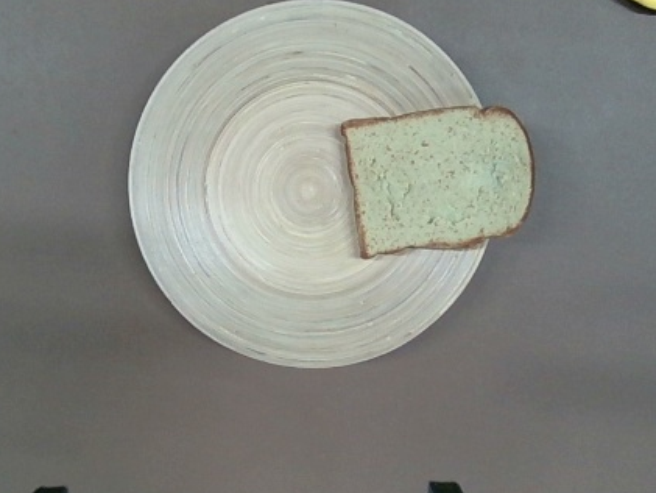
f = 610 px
What's the depth to point (614,372) (mm)? Just the number. -> 570
How far from the camera would you say point (100,228) is (mm)? Just the number. -> 535
Depth ordering question: point (449,114) in front of point (370,423) relative to the camera? Return a boolean. -> true
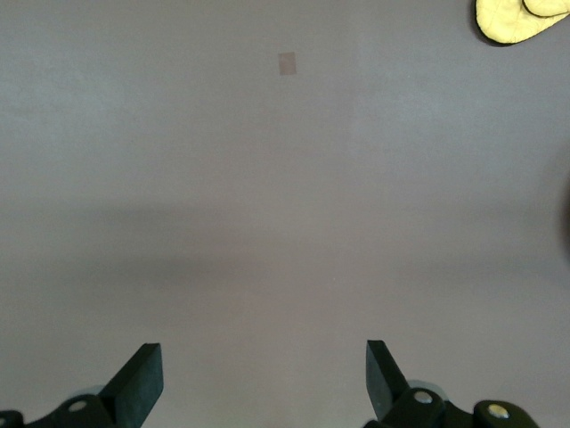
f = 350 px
What's the depth to point (22,344) (mm)? Just the number. -> 570
How far from the camera would you say point (142,341) is (mm)? Just the number. -> 572
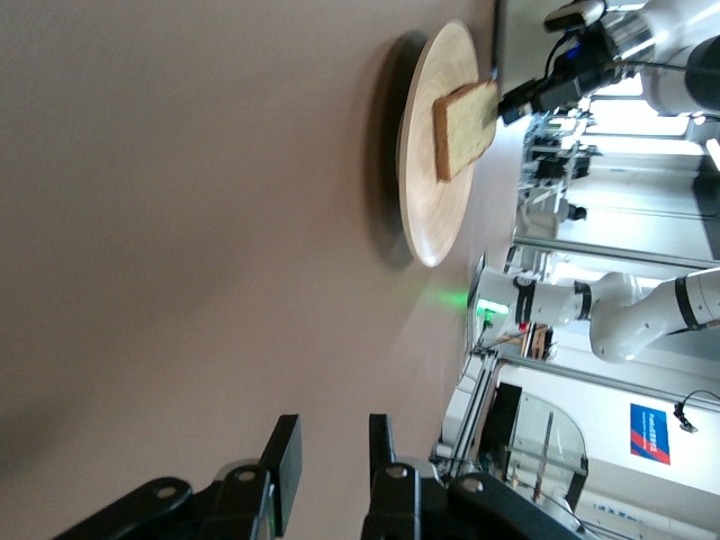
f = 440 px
What's the depth to point (297,276) (mm)? Just the number. -> 359
How far from the camera would you say point (338,205) is (mm)? Just the number. -> 402
